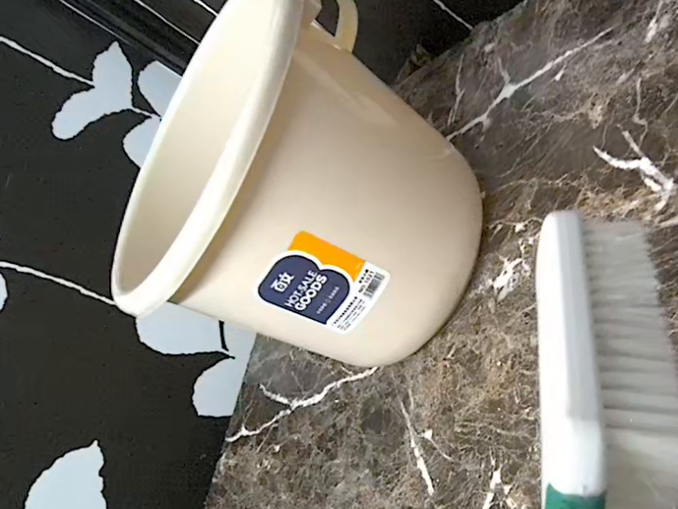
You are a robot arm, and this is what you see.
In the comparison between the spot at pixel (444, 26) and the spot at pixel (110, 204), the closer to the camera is the spot at pixel (444, 26).
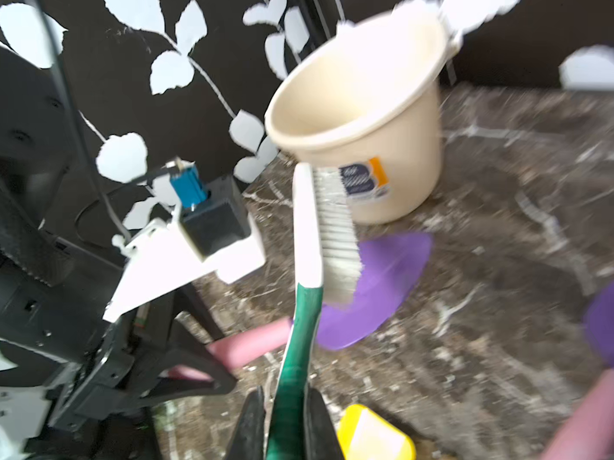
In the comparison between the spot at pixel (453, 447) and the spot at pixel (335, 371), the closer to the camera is the spot at pixel (453, 447).
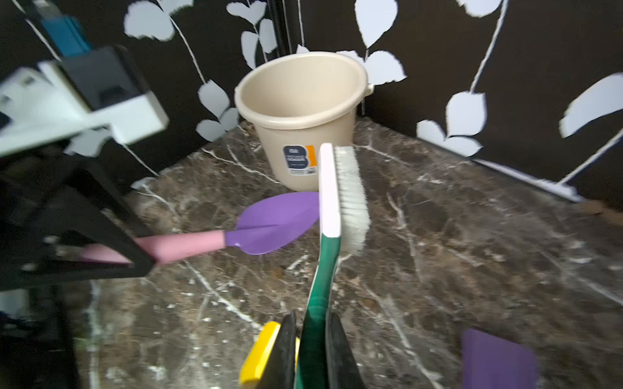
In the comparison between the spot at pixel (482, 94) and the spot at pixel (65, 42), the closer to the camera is the spot at pixel (65, 42).
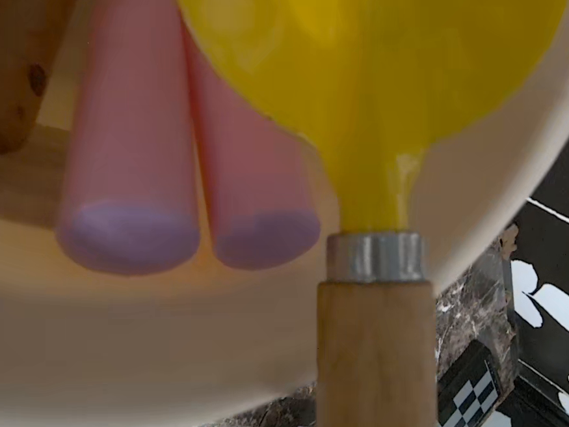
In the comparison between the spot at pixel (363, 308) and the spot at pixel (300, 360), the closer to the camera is the spot at pixel (363, 308).
